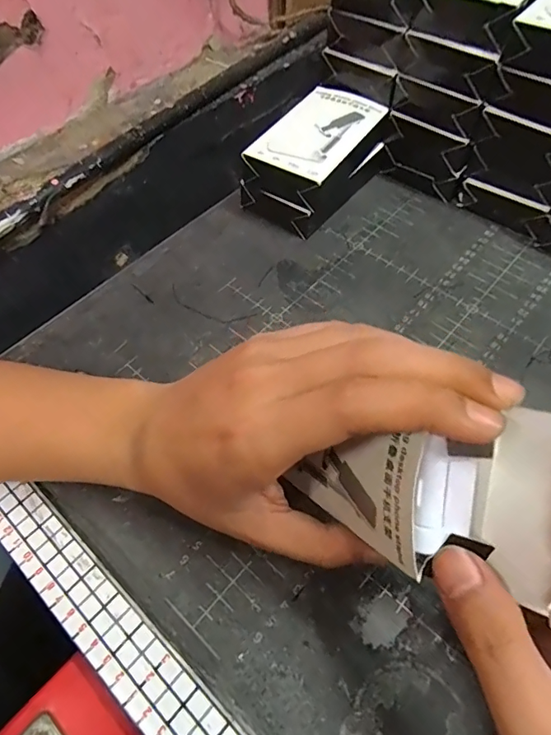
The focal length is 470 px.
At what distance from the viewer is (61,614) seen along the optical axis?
0.768 ft

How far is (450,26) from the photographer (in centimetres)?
34.1

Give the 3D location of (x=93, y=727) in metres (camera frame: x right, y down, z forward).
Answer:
(-0.092, 0.181, 0.228)

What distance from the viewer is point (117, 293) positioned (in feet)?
1.18

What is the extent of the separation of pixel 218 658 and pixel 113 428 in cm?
12.3

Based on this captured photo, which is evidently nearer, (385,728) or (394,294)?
(385,728)

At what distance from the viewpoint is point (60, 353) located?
0.33 meters

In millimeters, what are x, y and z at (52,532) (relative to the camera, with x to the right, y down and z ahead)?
(-127, 94, 256)

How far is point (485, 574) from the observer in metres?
0.16

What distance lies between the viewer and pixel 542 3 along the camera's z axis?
1.033ft

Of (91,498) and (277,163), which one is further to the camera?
(277,163)

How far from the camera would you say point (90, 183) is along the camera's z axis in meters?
0.63

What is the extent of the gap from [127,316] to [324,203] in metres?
0.18

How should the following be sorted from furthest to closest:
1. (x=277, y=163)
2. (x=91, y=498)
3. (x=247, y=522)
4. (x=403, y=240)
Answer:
(x=403, y=240)
(x=277, y=163)
(x=91, y=498)
(x=247, y=522)

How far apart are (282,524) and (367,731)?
0.337ft

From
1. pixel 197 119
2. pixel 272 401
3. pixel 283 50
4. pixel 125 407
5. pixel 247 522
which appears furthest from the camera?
pixel 283 50

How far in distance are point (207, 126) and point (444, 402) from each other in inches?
28.05

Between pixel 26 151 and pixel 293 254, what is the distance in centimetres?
49.6

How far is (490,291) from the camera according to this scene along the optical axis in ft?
1.19

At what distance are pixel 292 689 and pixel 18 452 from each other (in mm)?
177

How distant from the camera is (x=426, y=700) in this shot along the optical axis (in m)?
0.22

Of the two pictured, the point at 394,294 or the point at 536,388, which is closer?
the point at 536,388

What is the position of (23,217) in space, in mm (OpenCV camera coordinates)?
(-324, -191, 579)
